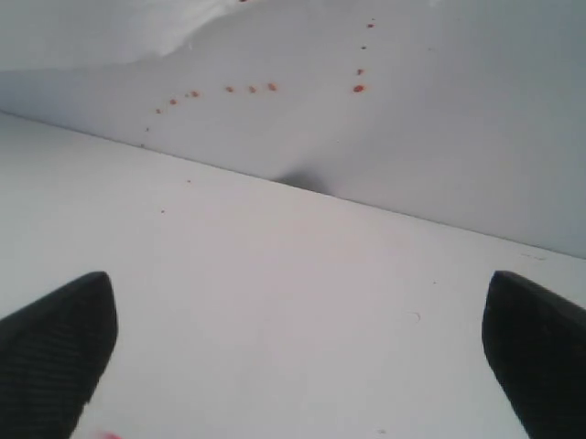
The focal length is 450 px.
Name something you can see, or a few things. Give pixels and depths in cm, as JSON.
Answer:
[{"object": "white back wall", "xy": [412, 137], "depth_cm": 43.8}]

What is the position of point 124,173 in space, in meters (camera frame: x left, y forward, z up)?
(0.185, 0.497, 0.031)

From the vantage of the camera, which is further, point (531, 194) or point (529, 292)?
point (531, 194)

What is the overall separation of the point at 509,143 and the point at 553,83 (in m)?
0.065

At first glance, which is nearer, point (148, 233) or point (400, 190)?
point (148, 233)

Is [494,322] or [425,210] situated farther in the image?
[425,210]

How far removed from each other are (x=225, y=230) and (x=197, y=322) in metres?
0.106

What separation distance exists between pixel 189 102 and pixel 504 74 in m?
0.295

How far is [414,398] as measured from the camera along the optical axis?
35.3cm

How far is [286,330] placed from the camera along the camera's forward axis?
38.2 centimetres

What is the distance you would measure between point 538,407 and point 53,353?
0.103 meters

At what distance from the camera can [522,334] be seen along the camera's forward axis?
103 millimetres

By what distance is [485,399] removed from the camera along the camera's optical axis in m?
0.361

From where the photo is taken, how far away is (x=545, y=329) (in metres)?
0.095

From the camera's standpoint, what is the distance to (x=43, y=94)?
0.510 metres

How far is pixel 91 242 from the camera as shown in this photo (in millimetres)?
424

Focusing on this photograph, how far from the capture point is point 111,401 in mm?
324

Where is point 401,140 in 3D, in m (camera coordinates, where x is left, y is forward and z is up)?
(-0.107, 0.443, 0.060)
